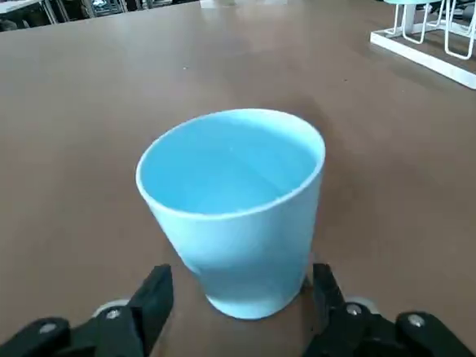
- planar end effector move to the blue cup at pixel (x=229, y=181) (millimetres; use signs: + is right and up): [-9, 42]
- the blue cup at pixel (x=229, y=181) forward separation from the gripper tips along the approach axis (millimetres): 21
